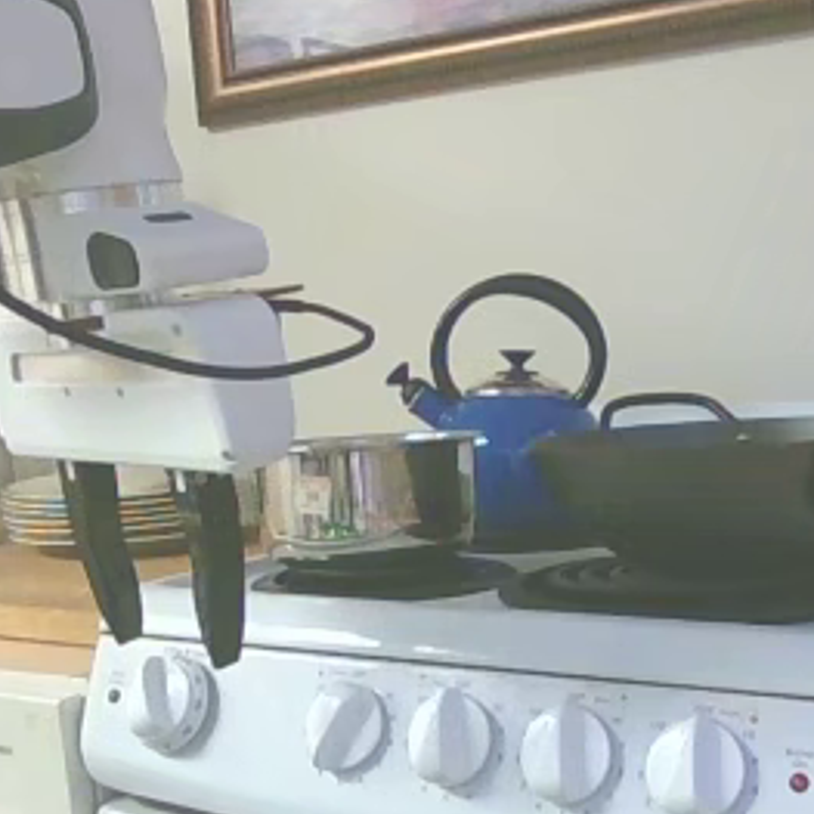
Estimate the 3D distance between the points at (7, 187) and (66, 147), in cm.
4.5
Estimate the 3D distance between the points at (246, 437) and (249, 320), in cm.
5.1
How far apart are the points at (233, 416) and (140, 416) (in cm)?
6.5
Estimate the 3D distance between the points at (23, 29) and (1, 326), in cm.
18.4
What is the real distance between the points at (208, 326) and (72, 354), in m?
0.110
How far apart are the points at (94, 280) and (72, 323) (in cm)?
3.7
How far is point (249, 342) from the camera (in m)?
0.520
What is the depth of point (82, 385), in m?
0.579
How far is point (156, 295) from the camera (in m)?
0.514
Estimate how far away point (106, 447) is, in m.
0.578
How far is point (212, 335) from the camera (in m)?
0.507
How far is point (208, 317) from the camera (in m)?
0.509
